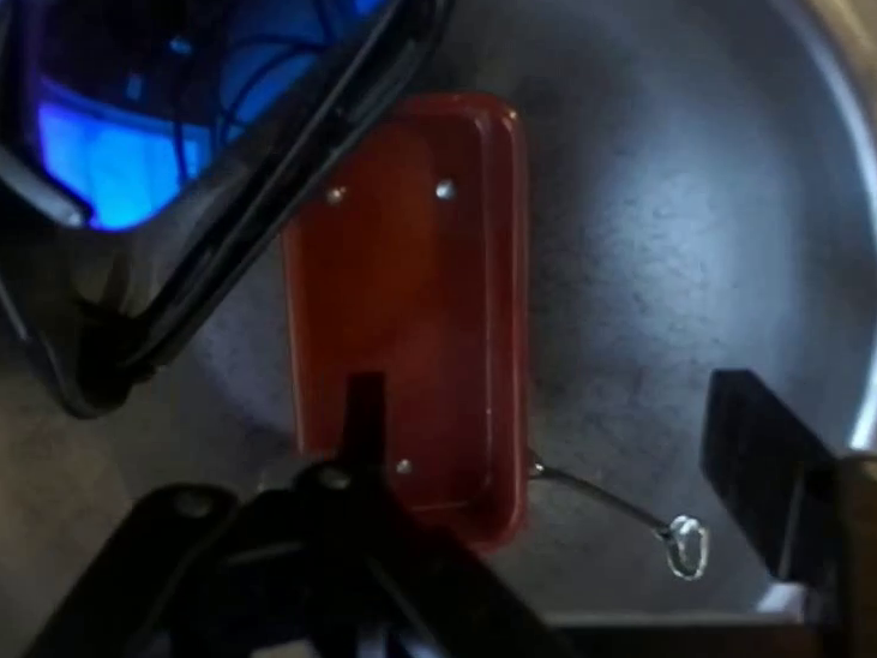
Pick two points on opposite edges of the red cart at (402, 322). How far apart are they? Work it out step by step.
Real span ≈ 5.4 cm
Opposite edges: (289, 324), (525, 321)
Apparent span = √((525 - 289)² + (324 - 321)²) = 236 px
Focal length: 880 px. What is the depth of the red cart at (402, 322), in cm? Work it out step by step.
Distance = focal length × real span / apparent span = 880 × 5.4 / 236 = 20.1 cm
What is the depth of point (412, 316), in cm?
20.2
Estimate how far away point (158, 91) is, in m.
0.129
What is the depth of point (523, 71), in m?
0.194
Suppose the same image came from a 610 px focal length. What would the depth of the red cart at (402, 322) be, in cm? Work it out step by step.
Distance = focal length × real span / apparent span = 610 × 5.4 / 236 = 14.0 cm
